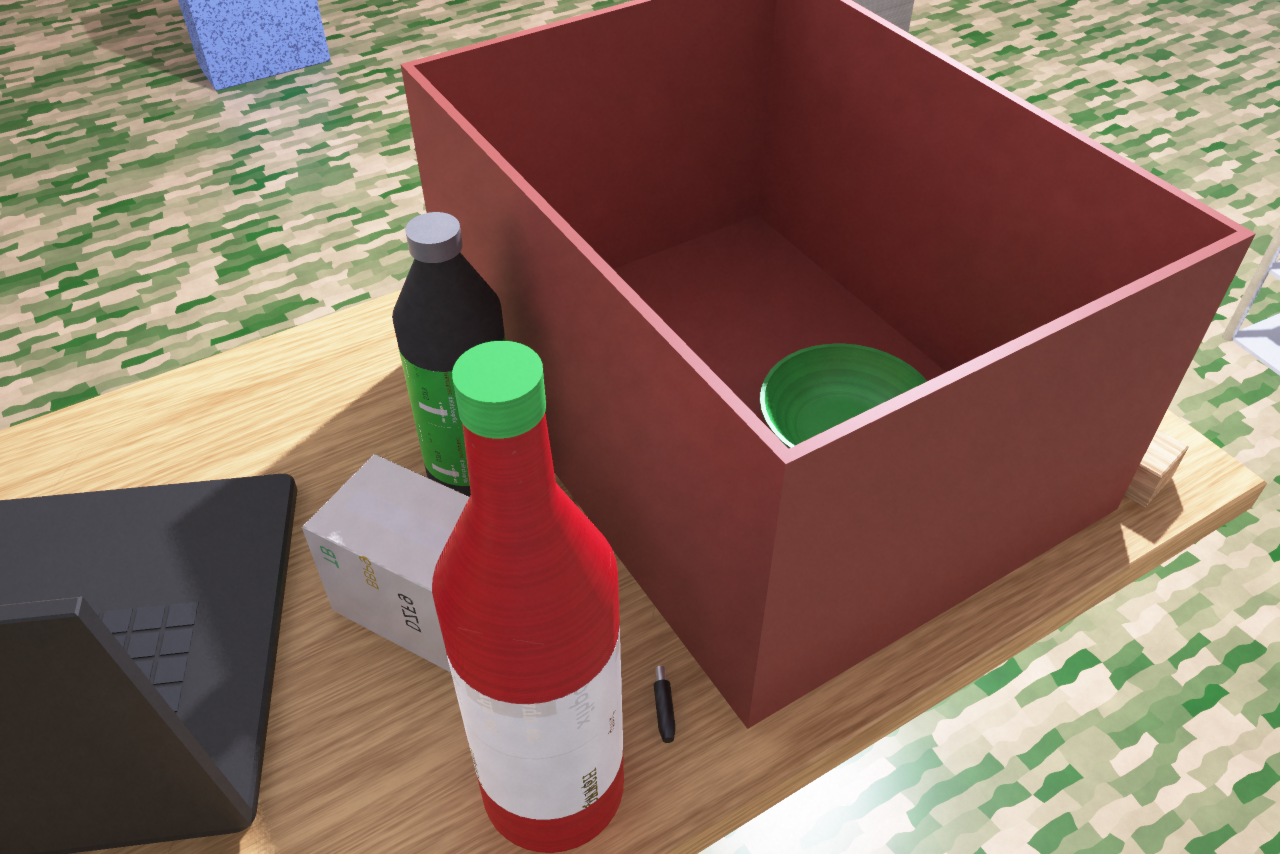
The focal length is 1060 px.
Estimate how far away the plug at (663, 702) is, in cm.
63.3
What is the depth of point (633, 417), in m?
0.557
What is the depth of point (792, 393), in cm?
75.5
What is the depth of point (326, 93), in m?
2.577
